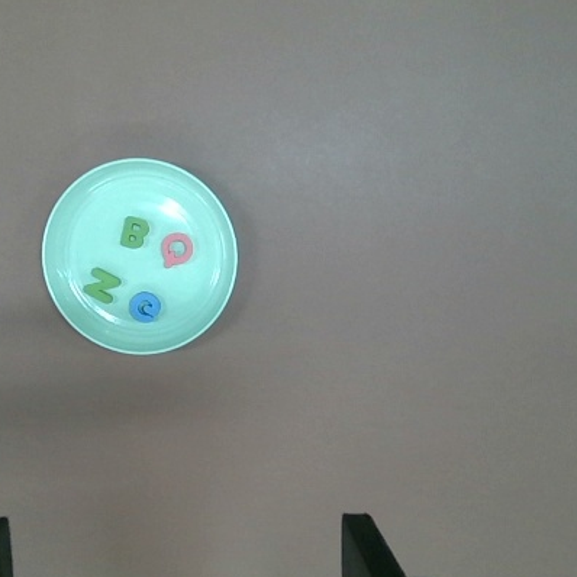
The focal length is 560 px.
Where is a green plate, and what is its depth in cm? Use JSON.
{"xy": [138, 238], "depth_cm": 58.6}
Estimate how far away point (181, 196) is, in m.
0.575
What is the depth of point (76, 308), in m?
0.588
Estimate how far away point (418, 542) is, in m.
0.648
